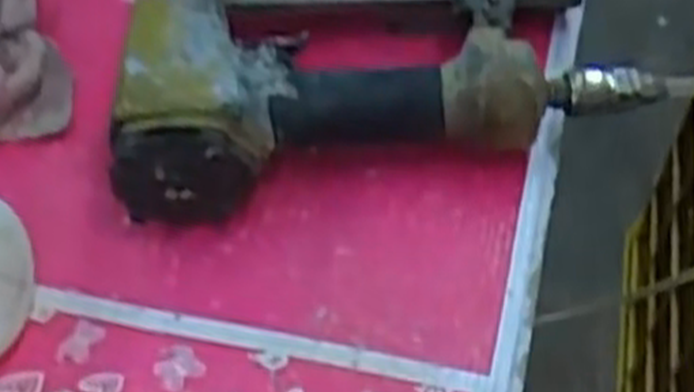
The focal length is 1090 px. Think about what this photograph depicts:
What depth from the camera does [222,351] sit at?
45.9cm

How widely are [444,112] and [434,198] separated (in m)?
0.041

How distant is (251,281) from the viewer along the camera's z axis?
0.481 meters

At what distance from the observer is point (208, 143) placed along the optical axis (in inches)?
17.96

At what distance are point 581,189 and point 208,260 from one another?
87.3 centimetres

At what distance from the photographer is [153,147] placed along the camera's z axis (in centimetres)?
45.5

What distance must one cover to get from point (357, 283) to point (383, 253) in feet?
0.075

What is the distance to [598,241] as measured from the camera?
1.428 metres

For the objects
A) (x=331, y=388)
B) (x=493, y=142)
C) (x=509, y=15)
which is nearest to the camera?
(x=331, y=388)

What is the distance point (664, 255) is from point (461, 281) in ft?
2.494

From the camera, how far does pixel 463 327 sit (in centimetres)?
46.6

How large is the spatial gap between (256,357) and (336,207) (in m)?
0.085

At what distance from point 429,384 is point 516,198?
11.0 cm

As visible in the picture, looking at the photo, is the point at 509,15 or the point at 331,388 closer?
the point at 331,388

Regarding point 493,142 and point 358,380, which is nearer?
point 358,380

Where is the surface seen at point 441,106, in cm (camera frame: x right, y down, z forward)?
(4.4, -4.1, 50.1)

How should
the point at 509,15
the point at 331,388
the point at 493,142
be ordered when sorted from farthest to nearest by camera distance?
the point at 509,15 → the point at 493,142 → the point at 331,388

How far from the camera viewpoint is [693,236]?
45.53 inches

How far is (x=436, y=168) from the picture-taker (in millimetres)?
511

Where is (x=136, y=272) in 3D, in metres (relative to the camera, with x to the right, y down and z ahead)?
(-0.092, 0.034, 0.481)

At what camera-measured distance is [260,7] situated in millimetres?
564

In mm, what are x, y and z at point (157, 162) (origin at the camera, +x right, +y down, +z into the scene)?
(-79, -14, 459)
